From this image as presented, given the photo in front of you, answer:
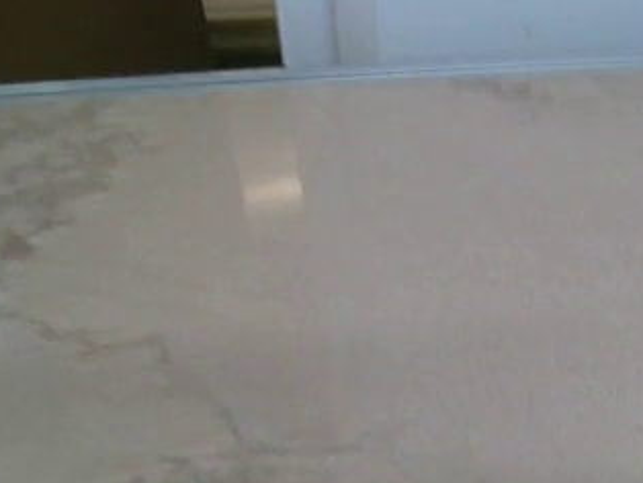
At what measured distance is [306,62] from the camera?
0.566 m

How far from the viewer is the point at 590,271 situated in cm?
31.5

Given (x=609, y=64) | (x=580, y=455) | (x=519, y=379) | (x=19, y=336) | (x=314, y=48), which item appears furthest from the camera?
(x=314, y=48)

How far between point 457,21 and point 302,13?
0.103 metres

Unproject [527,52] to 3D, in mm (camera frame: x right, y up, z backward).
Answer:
(142, 129, -551)

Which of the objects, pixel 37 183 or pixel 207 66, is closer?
pixel 37 183

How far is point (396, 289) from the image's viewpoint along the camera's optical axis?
318 mm

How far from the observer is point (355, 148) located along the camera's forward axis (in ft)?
1.321

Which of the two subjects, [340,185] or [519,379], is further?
[340,185]

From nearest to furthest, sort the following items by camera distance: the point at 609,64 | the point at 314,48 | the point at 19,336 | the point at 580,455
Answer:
the point at 580,455 < the point at 19,336 < the point at 609,64 < the point at 314,48

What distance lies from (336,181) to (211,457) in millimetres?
160

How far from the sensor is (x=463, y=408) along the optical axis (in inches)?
10.54

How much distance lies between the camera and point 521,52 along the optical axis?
21.72 inches

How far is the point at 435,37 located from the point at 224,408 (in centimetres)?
35.2

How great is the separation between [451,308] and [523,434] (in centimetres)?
6.6

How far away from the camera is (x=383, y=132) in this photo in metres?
0.412

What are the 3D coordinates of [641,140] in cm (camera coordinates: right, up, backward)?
(15.7, 5.0, -38.4)

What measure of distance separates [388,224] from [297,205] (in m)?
0.044

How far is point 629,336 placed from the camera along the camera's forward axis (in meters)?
0.285

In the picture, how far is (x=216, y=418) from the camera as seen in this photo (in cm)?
27.7

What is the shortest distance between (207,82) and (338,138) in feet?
0.337

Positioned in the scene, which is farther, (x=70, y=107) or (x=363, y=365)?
(x=70, y=107)

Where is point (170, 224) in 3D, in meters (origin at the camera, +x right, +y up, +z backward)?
(-0.067, 0.007, -0.369)
